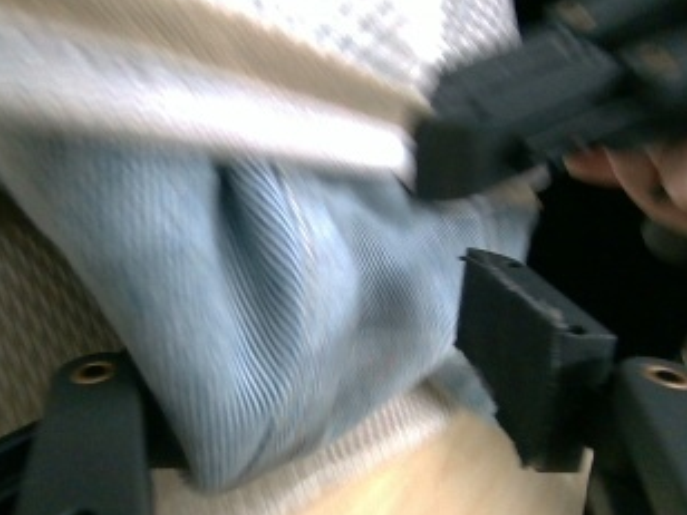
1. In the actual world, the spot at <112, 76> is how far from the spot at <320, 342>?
~7 cm
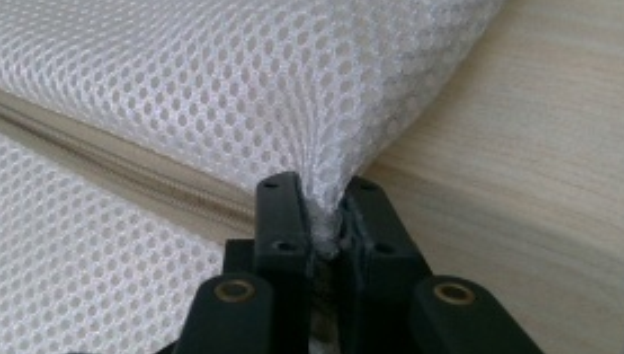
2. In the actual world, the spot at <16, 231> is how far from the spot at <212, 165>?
~7 cm
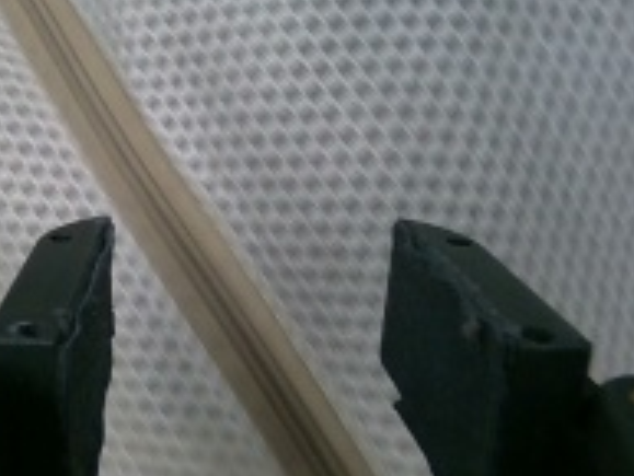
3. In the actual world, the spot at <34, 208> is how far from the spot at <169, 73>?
~7 cm
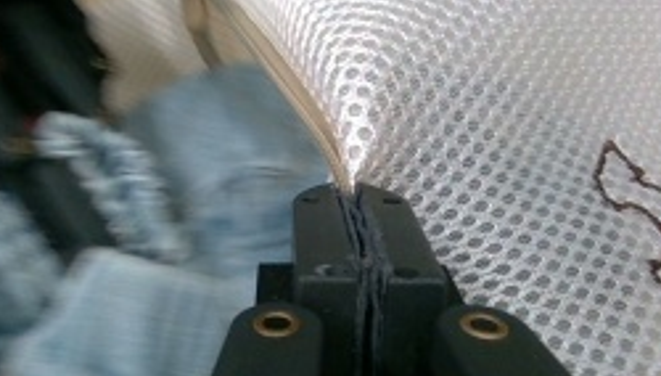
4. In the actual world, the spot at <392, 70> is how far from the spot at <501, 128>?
~4 cm
